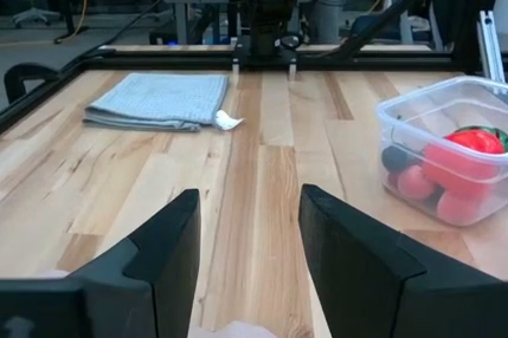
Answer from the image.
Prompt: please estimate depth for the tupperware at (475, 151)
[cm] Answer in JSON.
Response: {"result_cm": 28.8}

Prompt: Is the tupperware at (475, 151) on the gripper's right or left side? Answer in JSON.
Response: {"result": "right"}

